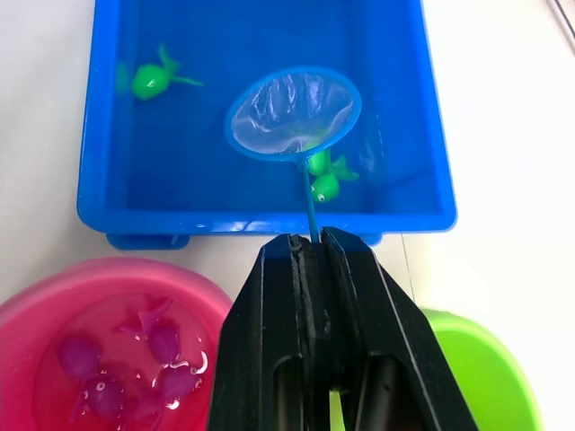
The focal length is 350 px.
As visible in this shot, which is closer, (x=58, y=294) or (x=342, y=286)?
(x=342, y=286)

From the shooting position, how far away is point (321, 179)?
24.6 cm

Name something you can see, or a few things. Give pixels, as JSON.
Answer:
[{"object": "net", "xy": [294, 113]}]

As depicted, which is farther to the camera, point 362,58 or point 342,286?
point 362,58

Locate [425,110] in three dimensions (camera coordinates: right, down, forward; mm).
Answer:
(85, -63, 216)

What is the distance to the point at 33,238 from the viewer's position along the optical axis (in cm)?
19.9

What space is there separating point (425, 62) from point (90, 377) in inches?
10.58

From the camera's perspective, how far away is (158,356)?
198mm

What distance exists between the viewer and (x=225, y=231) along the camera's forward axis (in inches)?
6.99

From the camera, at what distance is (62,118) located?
217 mm

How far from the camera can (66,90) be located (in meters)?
0.220

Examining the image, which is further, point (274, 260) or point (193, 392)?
point (193, 392)

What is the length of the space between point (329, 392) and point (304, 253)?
29 millimetres

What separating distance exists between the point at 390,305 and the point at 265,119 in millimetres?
155

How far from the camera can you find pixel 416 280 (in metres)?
0.266

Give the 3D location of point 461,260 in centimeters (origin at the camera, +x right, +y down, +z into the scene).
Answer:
(14.3, 3.9, 28.7)

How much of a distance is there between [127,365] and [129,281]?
5.6 cm

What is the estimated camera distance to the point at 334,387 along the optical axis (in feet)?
0.203
